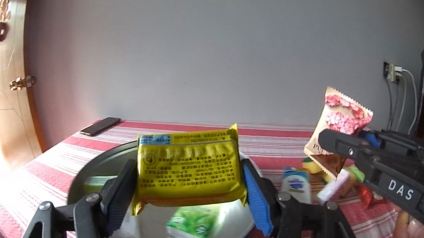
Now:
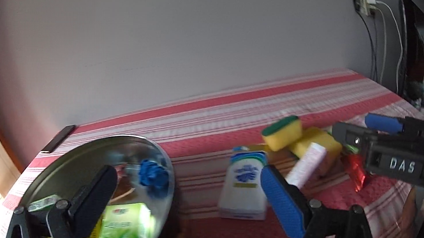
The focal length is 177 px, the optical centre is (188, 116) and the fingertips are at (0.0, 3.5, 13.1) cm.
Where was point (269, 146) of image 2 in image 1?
[309, 169]
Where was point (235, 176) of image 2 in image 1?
[289, 184]
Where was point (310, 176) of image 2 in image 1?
[334, 194]
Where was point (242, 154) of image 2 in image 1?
[291, 171]
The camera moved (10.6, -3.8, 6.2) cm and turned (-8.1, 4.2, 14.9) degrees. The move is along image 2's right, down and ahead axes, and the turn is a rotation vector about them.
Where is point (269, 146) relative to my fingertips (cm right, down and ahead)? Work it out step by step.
In image 1: (309, 169)
Lens distortion: too large to triangulate
Depth: about 21.5 cm
Right of the camera: about 10.8 cm
Down from the camera: about 4.0 cm
Offset = (right, down, depth) - fingertips = (10.8, 4.0, 21.5) - (0.0, 3.5, 13.1) = (10.8, 0.5, 8.4) cm
Between the fingers? no
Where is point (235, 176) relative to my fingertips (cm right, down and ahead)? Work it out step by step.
In image 1: (289, 184)
Lens distortion: too large to triangulate
Depth: about 19.3 cm
Right of the camera: about 5.6 cm
Down from the camera: about 7.0 cm
Offset = (right, down, depth) - fingertips = (5.6, 7.0, 19.3) - (0.0, 3.5, 13.1) = (5.6, 3.5, 6.2) cm
Between the fingers? no
